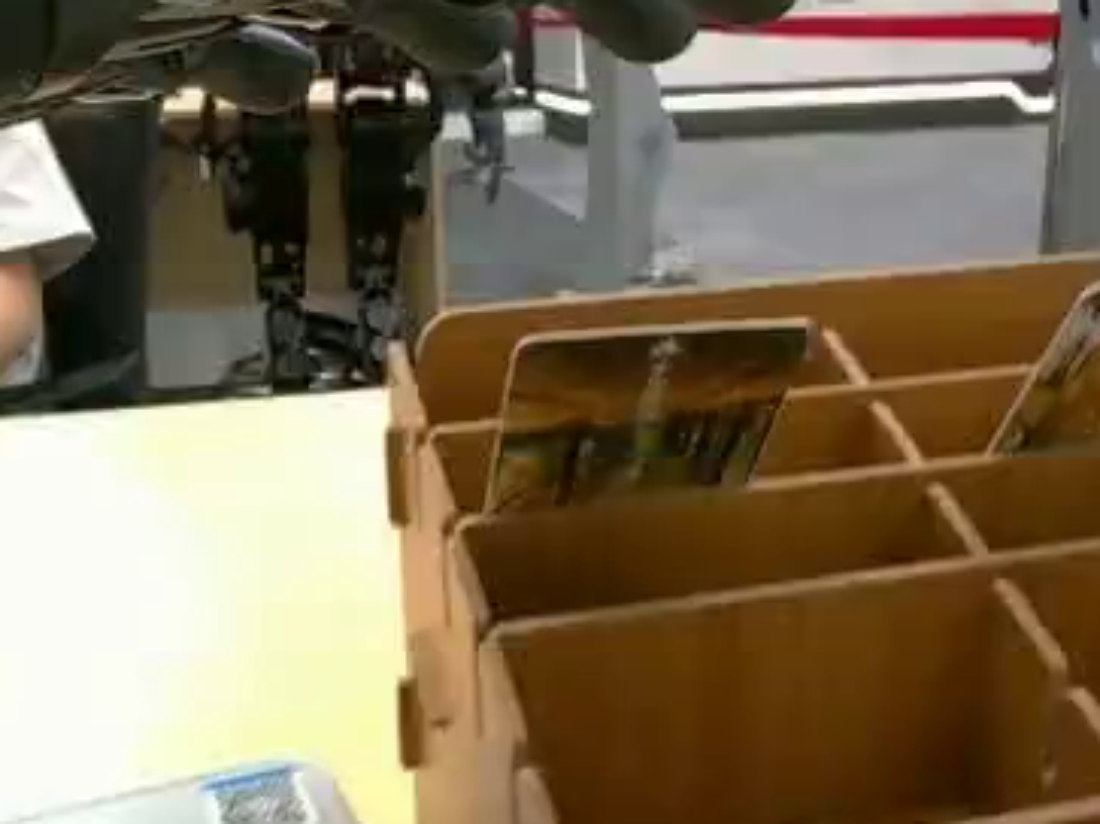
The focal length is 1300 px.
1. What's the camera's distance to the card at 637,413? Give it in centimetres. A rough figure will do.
23
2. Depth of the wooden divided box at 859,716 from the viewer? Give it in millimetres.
241
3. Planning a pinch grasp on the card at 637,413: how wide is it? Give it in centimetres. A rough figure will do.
5
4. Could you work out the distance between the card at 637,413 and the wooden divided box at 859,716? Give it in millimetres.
72
